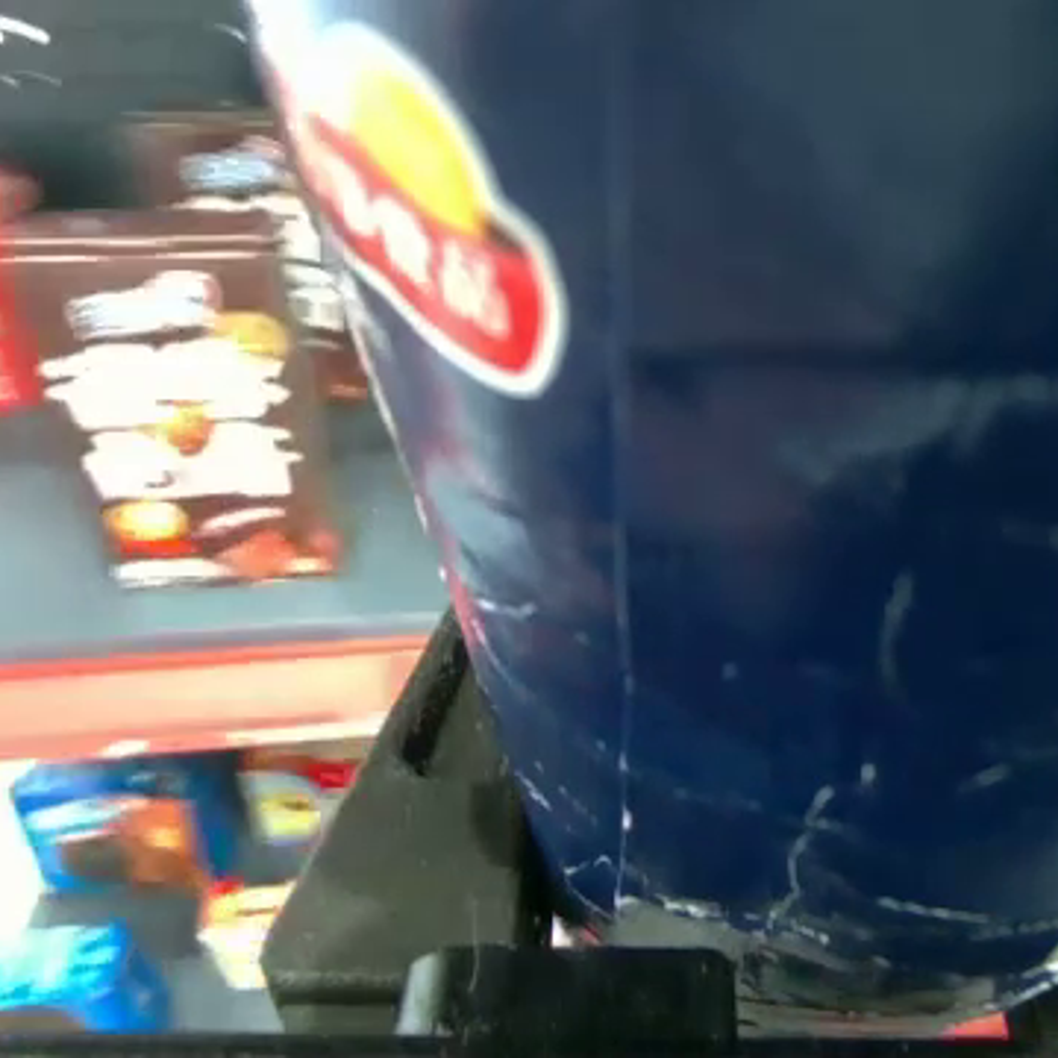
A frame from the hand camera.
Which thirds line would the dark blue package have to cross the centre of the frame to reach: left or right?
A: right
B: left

A

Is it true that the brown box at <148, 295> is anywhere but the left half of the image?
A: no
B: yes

A

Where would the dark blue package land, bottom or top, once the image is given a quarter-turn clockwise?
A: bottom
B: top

B

